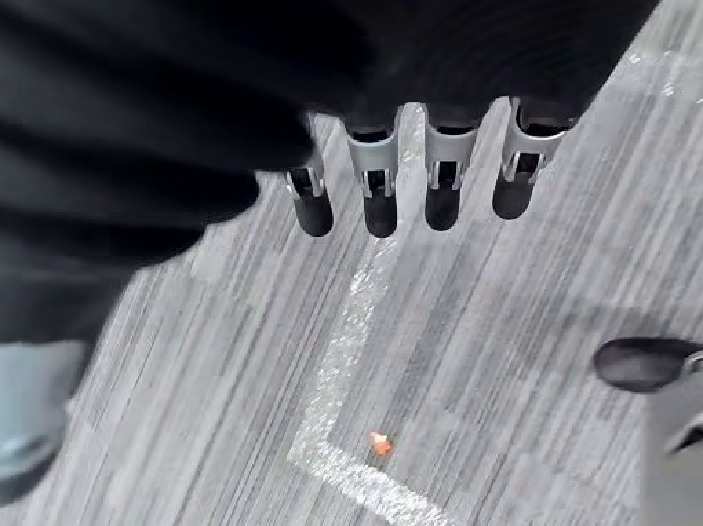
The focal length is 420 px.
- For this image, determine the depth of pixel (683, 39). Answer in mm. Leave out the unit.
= 517
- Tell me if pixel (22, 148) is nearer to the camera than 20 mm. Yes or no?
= No
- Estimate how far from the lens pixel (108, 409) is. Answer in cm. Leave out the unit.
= 76.4
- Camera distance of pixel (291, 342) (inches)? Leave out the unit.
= 25.4
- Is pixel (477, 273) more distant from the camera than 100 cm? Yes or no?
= No
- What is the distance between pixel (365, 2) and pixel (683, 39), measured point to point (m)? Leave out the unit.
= 0.659
